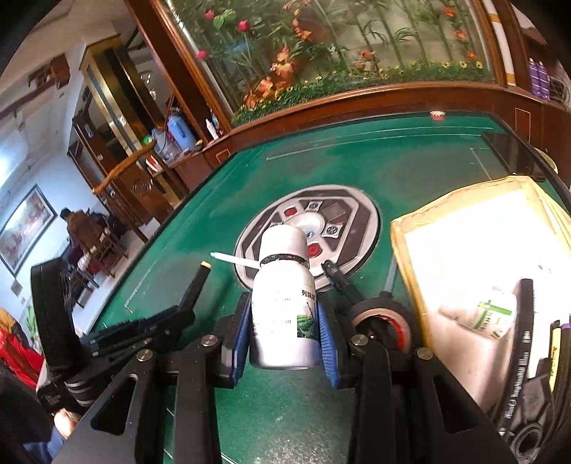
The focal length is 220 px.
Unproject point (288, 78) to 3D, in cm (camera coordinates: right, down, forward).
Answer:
(2.2, -95.0, 103.3)

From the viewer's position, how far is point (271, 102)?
118.2 cm

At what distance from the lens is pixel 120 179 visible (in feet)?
2.923

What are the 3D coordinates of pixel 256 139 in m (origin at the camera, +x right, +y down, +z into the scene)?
(-0.188, -0.676, 1.359)

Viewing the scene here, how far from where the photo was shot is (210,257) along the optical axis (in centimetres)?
32.0

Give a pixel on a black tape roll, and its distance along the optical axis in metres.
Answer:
(385, 315), 0.128 metres

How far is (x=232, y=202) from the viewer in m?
0.428

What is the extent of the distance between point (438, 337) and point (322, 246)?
0.155 metres

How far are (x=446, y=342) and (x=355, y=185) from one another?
24.0 centimetres

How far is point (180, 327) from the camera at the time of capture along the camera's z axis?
0.177 metres

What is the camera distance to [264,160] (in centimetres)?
53.4

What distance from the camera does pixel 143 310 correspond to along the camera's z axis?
0.297 m

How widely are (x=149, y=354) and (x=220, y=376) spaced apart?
0.097 feet

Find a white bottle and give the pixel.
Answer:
(284, 303)

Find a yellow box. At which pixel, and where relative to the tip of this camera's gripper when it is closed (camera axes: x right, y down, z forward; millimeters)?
(464, 250), offset (155, -28, 14)

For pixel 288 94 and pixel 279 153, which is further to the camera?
pixel 288 94

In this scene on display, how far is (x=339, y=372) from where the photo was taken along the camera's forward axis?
0.209ft

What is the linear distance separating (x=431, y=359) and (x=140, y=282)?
466 millimetres

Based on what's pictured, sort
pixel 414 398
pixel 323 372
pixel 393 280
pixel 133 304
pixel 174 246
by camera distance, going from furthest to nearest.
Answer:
pixel 174 246 > pixel 133 304 > pixel 393 280 > pixel 323 372 > pixel 414 398

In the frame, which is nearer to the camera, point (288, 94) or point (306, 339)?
point (306, 339)
